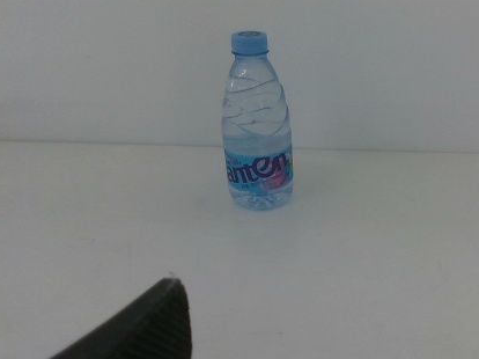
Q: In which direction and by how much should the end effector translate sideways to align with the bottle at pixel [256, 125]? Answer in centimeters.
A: Probably 6.7 cm to the left.
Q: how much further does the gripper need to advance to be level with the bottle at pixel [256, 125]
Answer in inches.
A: About 14.4 in along the axis.
